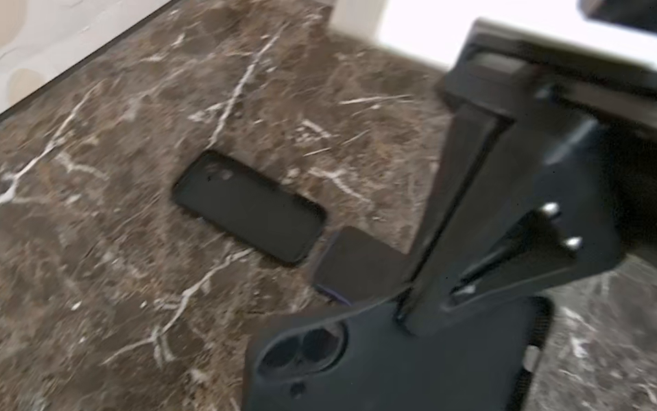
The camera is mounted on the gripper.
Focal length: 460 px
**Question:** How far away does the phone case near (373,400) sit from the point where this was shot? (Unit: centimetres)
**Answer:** 19.6cm

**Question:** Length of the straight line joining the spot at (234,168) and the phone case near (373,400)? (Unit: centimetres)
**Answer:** 31.9cm

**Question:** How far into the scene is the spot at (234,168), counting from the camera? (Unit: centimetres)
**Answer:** 47.0cm

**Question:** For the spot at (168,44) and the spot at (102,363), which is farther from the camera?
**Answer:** the spot at (168,44)

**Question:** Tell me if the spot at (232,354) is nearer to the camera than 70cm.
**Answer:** yes

